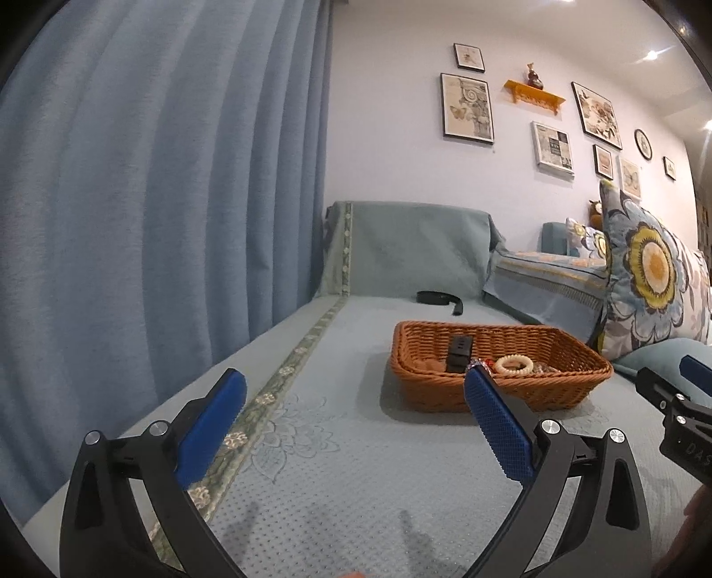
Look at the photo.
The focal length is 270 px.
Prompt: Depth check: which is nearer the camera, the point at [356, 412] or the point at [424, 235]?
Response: point at [356, 412]

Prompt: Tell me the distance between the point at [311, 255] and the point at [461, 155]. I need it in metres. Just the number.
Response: 0.99

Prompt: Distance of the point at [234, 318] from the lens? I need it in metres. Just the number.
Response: 0.62

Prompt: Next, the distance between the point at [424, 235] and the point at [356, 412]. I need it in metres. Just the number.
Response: 1.06

